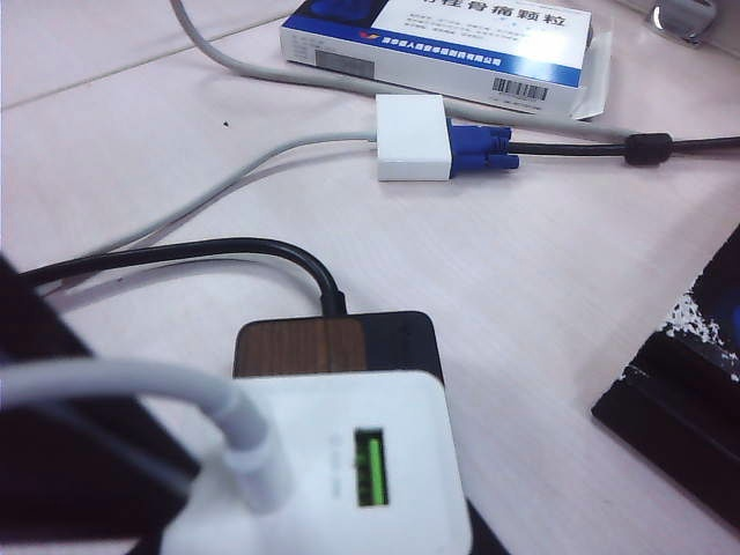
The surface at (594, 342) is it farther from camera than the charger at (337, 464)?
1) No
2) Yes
2) Yes
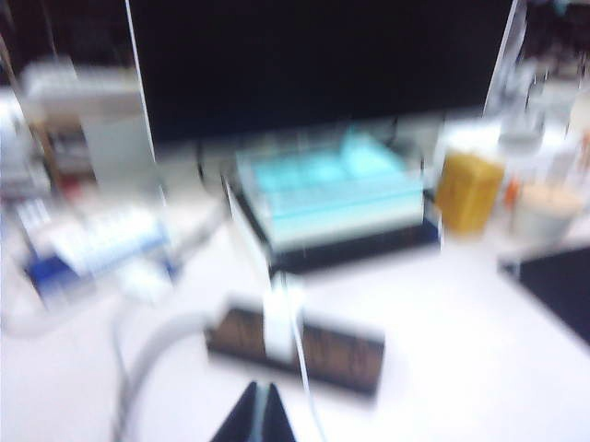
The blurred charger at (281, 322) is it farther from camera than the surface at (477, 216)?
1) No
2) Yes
1) No
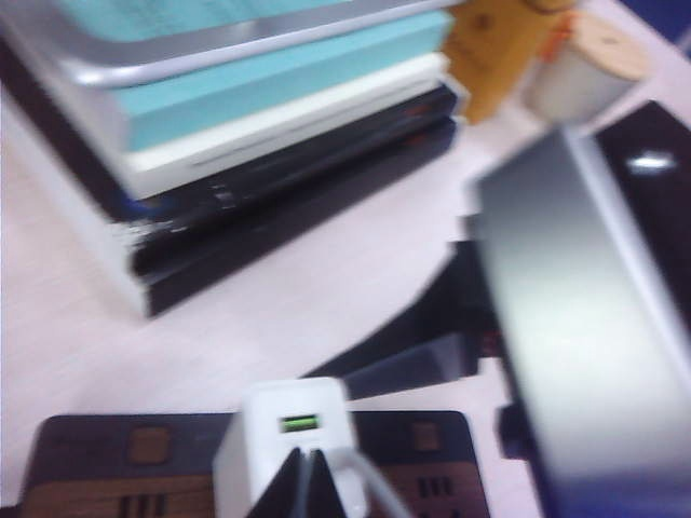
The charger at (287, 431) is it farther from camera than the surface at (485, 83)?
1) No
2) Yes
1) No
